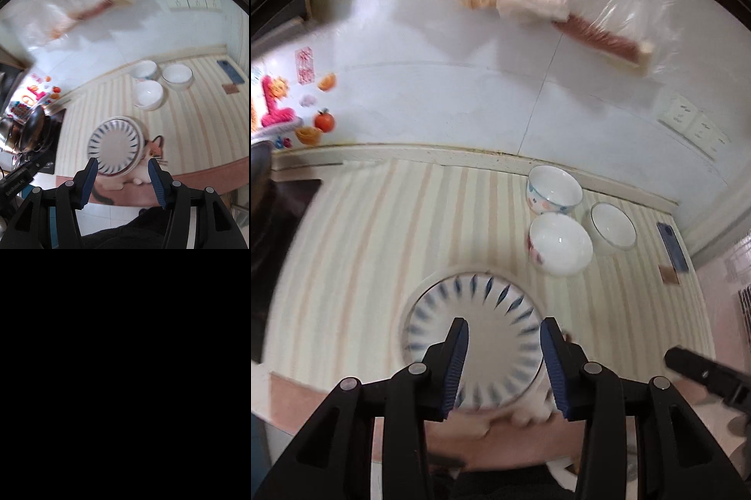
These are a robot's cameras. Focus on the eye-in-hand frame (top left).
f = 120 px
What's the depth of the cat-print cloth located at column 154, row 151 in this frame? 34.1 cm
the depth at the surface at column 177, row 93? 38.9 cm
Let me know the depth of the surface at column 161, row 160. 32.0 cm
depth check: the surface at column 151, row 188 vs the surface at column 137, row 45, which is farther the surface at column 137, row 45
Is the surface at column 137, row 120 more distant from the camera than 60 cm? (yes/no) no
